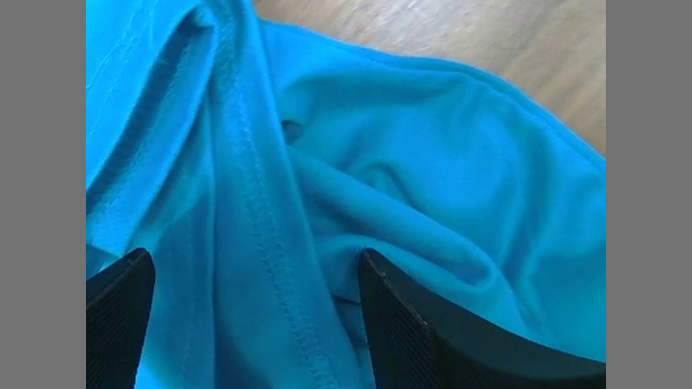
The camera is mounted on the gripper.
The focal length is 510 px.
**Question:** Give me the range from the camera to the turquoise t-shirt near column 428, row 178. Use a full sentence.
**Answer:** The image puts the turquoise t-shirt near column 428, row 178 at a depth of 16.5 cm.

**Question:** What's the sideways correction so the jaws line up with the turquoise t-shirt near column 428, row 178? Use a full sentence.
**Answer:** Relative to the jaws, the side-to-side position of the turquoise t-shirt near column 428, row 178 is 5.6 cm to the right.

